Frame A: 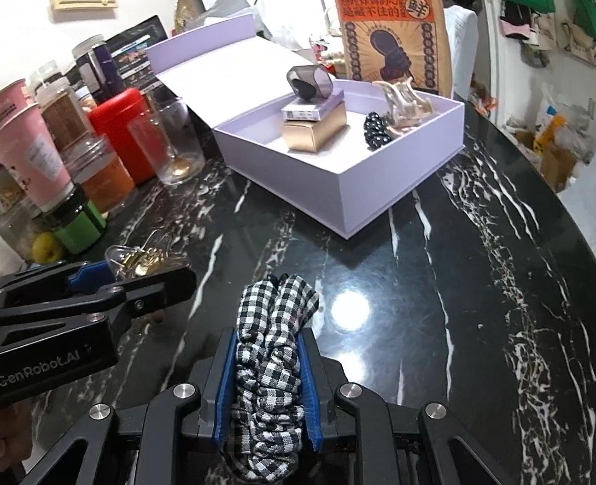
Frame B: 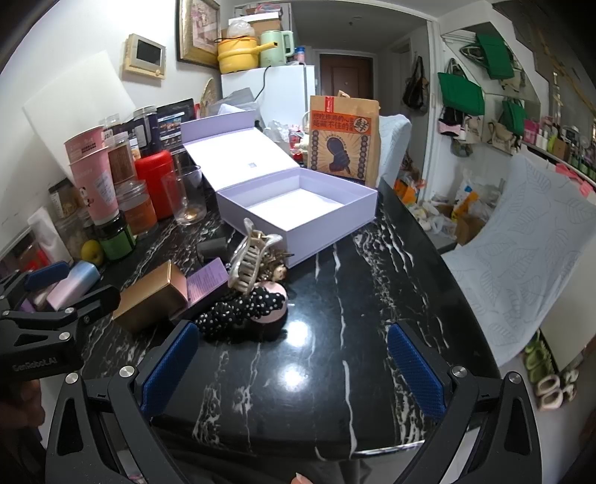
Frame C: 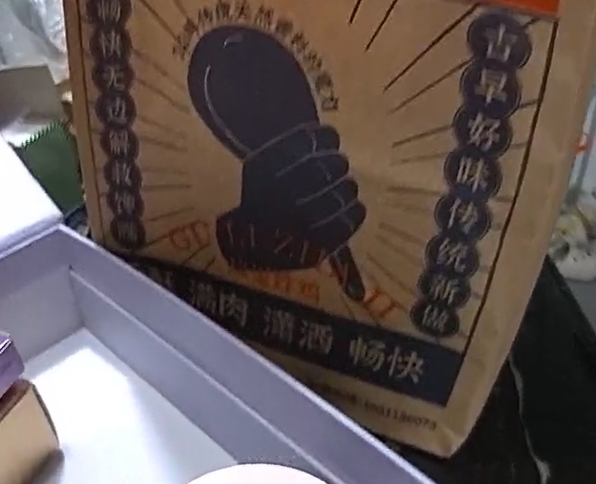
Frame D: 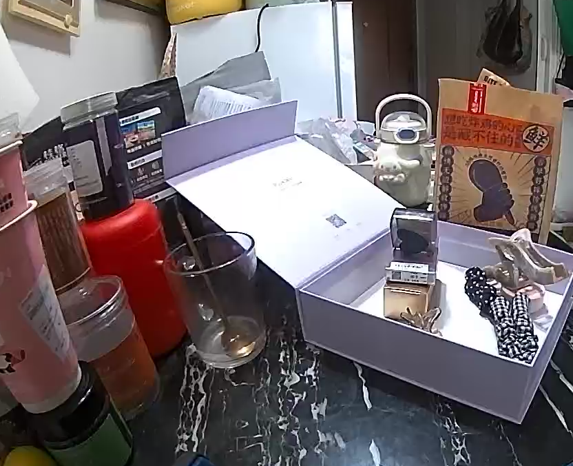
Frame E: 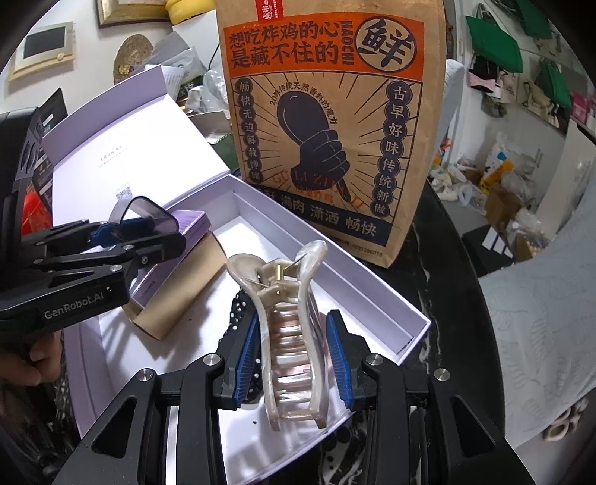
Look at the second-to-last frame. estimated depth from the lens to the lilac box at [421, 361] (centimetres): 31.6
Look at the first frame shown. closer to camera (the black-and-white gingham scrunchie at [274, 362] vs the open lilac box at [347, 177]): black-and-white gingham scrunchie
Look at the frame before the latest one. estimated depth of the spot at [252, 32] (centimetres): 110.7
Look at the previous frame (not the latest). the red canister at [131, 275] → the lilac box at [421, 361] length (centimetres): 27.7
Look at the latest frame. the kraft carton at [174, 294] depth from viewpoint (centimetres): 15.9
